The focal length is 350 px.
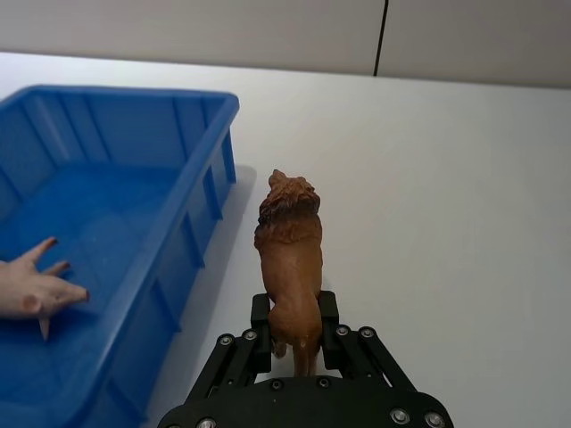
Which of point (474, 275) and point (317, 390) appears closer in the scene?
point (317, 390)

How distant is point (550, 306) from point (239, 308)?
0.191 m

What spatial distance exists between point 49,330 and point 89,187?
0.134 m

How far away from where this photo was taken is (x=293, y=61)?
0.494 meters

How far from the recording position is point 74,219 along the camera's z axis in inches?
10.50

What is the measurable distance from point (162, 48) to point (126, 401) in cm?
50.2

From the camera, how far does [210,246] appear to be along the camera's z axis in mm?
249

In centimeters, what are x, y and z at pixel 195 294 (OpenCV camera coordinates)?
(-5.5, 5.0, 22.0)

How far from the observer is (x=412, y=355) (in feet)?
0.631

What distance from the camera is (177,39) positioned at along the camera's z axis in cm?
50.1

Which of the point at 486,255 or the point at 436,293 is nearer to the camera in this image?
the point at 436,293

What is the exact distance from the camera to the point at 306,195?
16.5 cm

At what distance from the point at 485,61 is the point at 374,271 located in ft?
1.226

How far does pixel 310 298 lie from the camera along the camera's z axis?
0.155 metres

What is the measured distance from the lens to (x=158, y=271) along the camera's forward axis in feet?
0.517

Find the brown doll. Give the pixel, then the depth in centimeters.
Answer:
(290, 242), 16.2 centimeters

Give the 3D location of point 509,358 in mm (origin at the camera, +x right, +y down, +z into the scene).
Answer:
(124, 79, 191)

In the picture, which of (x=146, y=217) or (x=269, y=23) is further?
(x=269, y=23)
